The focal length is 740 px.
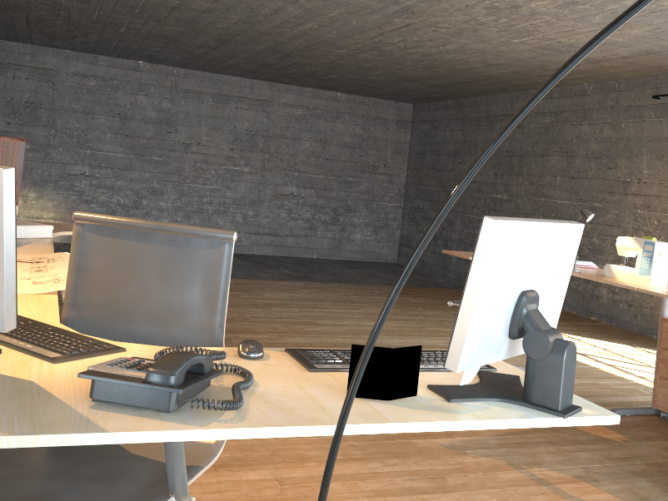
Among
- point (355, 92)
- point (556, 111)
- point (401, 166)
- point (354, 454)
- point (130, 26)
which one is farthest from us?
point (401, 166)

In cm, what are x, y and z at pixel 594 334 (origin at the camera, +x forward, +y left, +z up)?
(680, -238, -77)

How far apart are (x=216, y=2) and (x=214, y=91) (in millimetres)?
4748

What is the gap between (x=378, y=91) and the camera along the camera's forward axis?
1054 cm

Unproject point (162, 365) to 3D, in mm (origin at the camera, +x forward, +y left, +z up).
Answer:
(1316, 296, -197)

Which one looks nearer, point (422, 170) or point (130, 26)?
point (130, 26)

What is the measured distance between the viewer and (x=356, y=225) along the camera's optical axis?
11659mm

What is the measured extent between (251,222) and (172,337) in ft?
30.3

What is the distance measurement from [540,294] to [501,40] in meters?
4.98

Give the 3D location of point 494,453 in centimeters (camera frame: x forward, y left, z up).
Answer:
(347, -73, -92)

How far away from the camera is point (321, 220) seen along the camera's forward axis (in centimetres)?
1143

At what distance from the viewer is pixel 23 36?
892 centimetres

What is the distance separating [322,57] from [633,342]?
4.32 metres

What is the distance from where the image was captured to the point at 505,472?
326 centimetres

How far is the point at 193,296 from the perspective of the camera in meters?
1.84

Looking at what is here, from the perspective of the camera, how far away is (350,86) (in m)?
10.4

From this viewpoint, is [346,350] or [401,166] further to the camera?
[401,166]

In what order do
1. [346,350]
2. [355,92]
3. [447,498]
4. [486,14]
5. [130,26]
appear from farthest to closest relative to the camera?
1. [355,92]
2. [130,26]
3. [486,14]
4. [447,498]
5. [346,350]

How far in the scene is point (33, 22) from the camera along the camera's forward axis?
310 inches

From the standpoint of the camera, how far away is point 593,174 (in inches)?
306

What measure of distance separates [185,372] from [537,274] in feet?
2.56

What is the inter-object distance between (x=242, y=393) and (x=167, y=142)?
9403 mm

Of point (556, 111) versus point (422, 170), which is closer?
point (556, 111)
